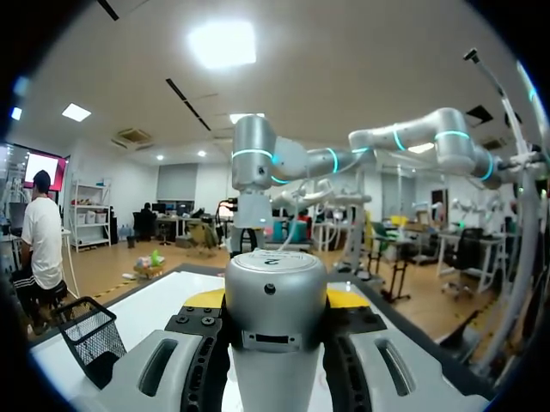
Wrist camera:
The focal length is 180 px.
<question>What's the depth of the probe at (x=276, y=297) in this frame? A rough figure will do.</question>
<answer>7 centimetres</answer>
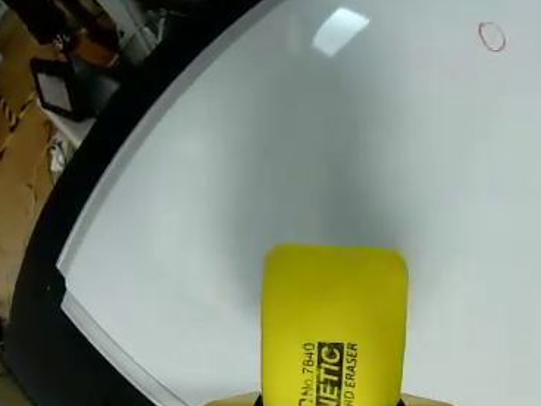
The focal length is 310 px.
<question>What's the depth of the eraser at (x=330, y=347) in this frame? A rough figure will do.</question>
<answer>8 centimetres</answer>
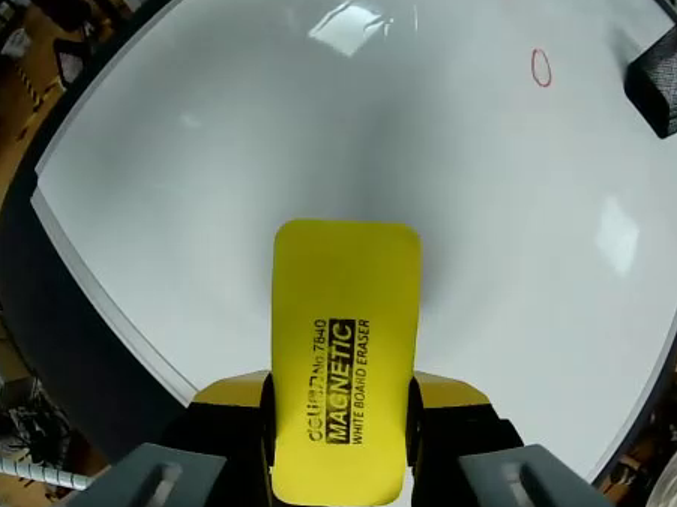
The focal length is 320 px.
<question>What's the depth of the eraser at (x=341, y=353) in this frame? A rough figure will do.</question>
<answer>9 centimetres</answer>
